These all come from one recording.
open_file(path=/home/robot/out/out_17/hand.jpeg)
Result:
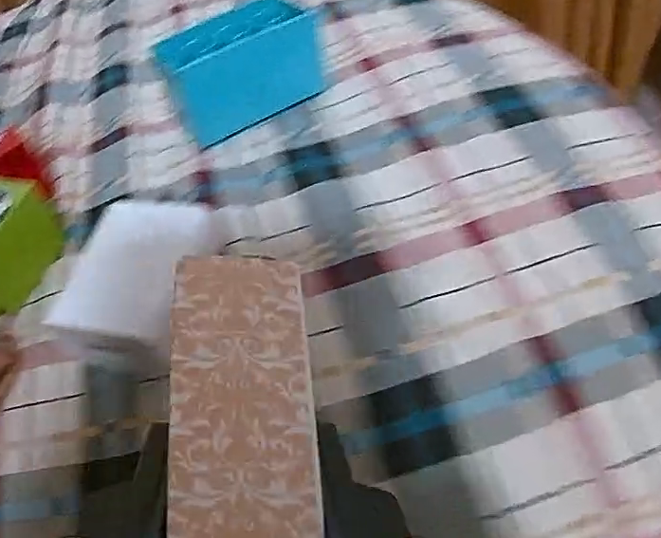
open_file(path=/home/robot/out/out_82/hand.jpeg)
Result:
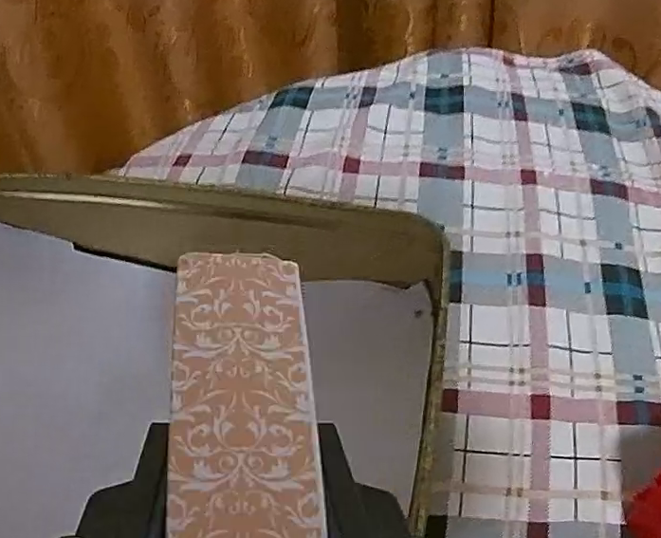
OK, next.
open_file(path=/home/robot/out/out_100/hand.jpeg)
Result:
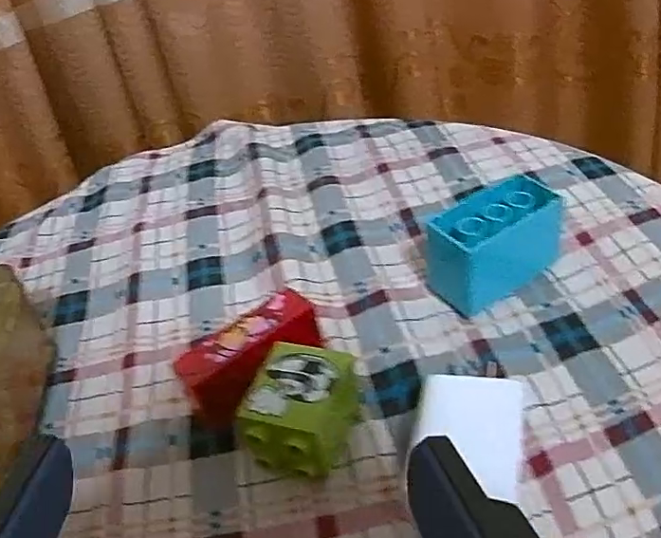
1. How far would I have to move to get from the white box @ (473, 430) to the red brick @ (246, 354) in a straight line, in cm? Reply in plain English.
Around 9.3 cm.
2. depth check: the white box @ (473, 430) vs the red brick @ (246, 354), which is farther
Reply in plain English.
The red brick is farther.
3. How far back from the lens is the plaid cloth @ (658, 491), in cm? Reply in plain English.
Estimated at 17.4 cm.
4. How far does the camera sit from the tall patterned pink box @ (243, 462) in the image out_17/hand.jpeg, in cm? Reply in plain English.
8.8 cm, roughly.
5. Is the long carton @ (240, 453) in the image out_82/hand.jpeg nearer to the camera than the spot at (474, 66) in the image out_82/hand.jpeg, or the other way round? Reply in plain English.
The long carton @ (240, 453) in the image out_82/hand.jpeg is nearer.
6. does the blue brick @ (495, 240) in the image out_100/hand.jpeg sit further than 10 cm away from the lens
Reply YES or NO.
YES
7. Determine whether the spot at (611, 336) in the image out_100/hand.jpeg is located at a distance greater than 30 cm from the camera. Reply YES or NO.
NO
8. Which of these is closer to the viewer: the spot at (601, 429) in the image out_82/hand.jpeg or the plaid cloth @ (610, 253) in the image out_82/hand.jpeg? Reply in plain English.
the spot at (601, 429) in the image out_82/hand.jpeg
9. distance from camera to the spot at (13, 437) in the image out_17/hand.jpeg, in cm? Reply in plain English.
About 15.4 cm.
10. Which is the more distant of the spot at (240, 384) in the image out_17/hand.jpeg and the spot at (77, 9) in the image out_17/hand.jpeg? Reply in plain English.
The spot at (77, 9) in the image out_17/hand.jpeg is the farther one.
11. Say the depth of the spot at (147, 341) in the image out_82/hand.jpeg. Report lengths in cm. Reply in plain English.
Roughly 19.6 cm.
